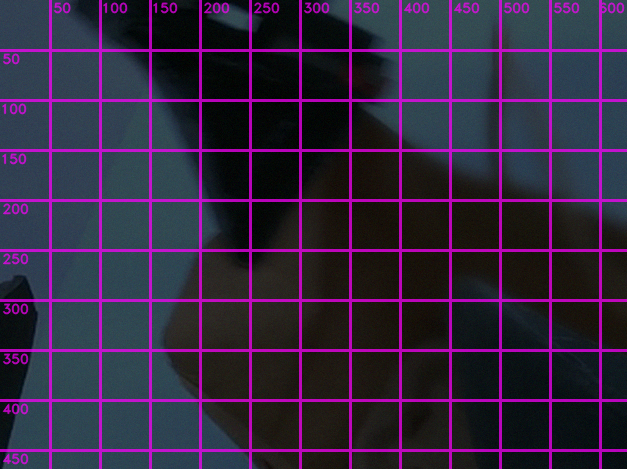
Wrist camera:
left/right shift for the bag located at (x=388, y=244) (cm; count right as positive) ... 6.6
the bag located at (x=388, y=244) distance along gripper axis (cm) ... 10.6
